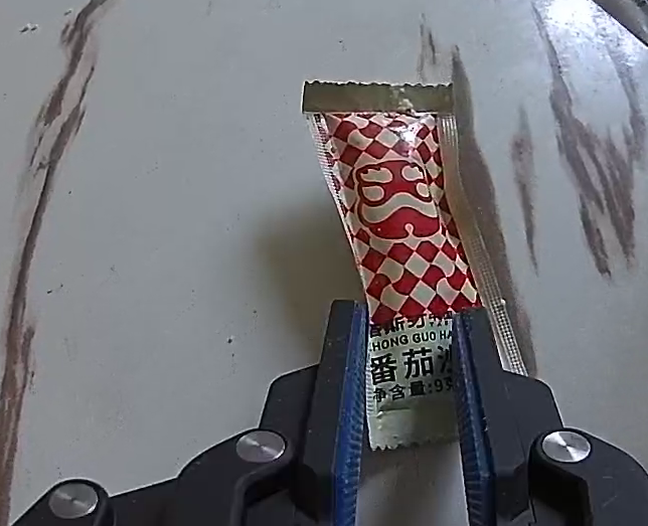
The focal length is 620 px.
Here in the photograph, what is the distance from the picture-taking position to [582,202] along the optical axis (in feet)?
0.517

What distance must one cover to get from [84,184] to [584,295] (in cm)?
13.5

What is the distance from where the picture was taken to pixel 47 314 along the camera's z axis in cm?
14.8

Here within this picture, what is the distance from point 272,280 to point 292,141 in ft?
0.139

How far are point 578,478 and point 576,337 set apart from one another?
7.7 centimetres

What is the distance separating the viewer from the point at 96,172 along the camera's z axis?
168 millimetres

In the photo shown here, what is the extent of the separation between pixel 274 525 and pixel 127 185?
0.116m

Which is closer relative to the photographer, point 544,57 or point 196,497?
point 196,497

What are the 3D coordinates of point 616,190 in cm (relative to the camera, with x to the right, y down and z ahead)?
(8.0, -1.8, 15.9)

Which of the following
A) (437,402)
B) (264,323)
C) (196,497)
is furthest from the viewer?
(264,323)

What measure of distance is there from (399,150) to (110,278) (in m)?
0.078

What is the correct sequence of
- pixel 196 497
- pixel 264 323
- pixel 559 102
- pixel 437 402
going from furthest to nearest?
pixel 559 102, pixel 264 323, pixel 437 402, pixel 196 497

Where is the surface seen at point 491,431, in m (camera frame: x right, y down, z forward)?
(0.022, 0.024, 0.082)

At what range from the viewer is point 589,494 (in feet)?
0.218

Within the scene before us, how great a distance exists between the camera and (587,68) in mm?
180

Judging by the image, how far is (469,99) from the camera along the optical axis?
0.176 metres

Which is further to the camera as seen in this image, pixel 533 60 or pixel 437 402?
pixel 533 60

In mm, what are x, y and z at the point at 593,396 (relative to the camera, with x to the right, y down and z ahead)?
(60, 32, 133)

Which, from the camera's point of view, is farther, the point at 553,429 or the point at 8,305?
the point at 8,305

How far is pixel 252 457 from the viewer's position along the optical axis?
0.080m

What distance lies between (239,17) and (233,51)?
0.017 m

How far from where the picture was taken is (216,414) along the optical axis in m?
0.136

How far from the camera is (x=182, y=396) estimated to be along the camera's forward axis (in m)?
0.138
